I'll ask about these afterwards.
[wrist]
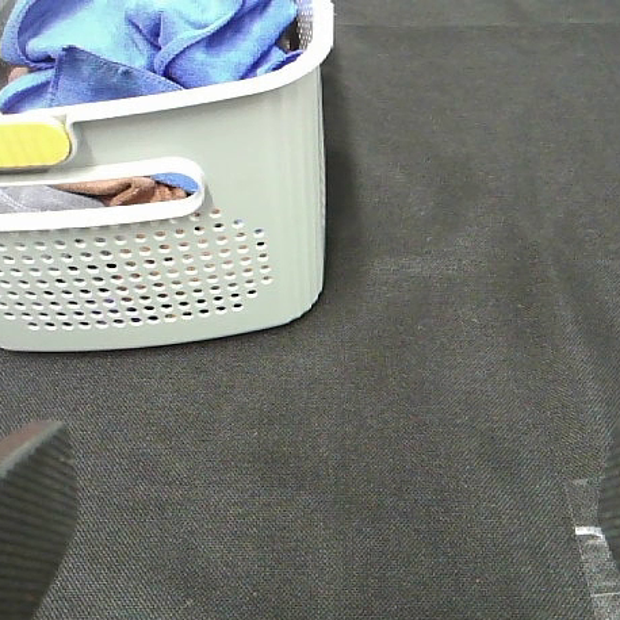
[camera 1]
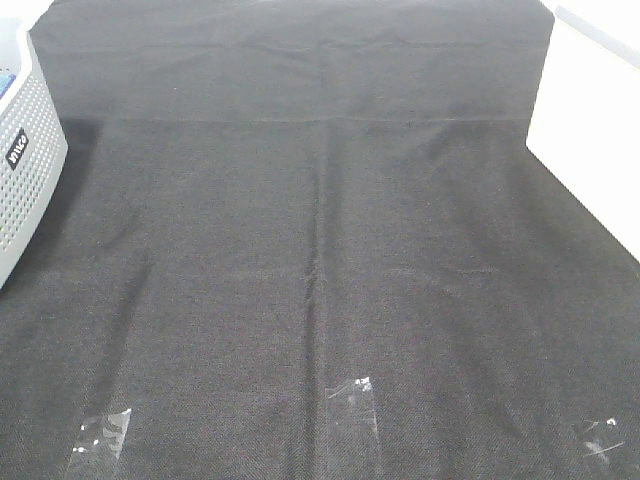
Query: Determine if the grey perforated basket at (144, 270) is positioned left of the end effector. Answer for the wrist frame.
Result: Yes.
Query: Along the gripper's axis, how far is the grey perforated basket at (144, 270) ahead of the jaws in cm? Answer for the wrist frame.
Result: 25.3 cm or so.
